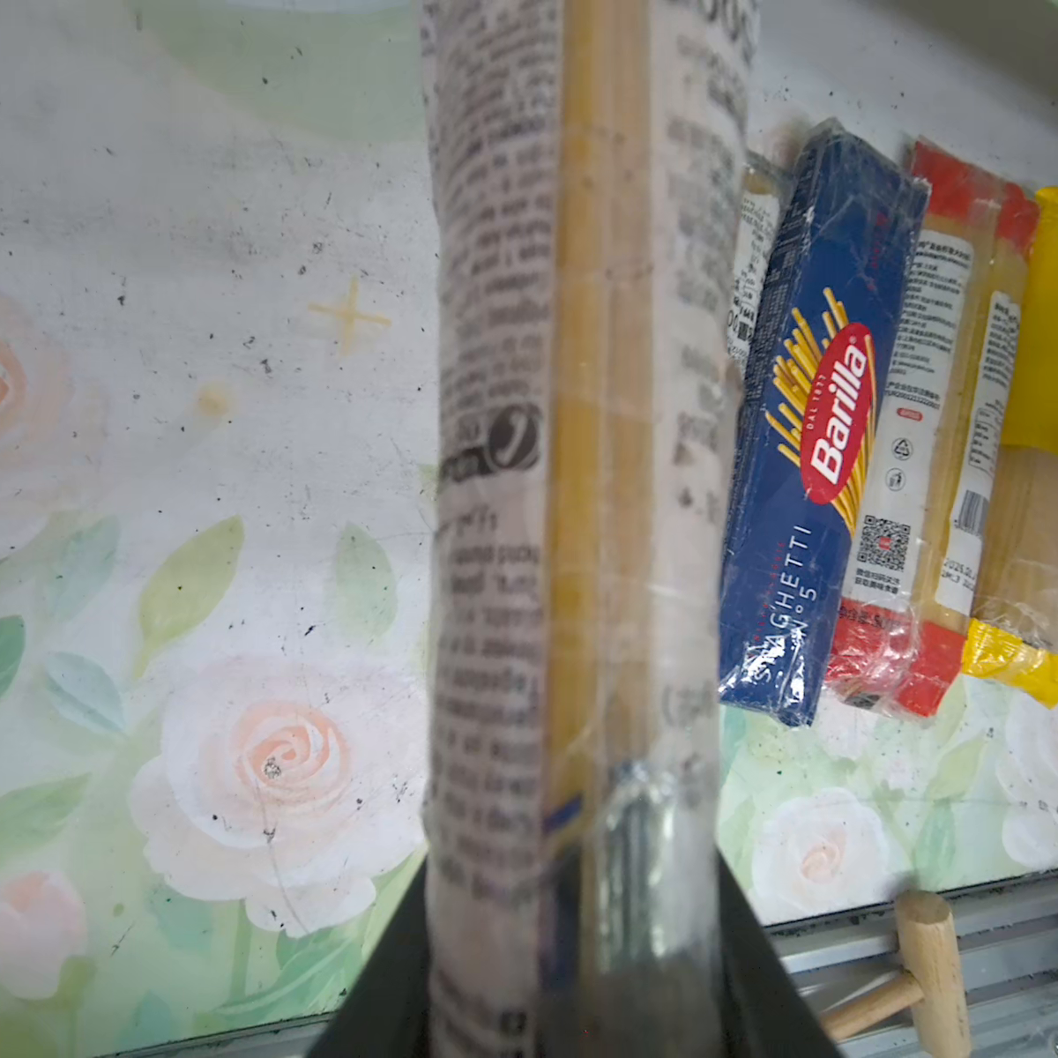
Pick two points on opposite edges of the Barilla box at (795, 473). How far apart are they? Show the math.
True size ≈ 26.3 cm
Opposite edges: (745, 707), (867, 143)
Size in pixels = sqrt((867 - 745)^2 + (707 - 143)^2) = 577 px
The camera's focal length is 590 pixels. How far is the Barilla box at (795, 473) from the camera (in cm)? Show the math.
Depth = focal length * true size / size in pixels = 590 * 26.3 / 577 = 26.9 cm
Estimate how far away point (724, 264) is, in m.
0.065
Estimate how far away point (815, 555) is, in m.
0.273
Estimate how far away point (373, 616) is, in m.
0.257
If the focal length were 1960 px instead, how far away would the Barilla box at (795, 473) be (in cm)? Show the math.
Depth = focal length * true size / size in pixels = 1960 * 26.3 / 577 = 89.3 cm
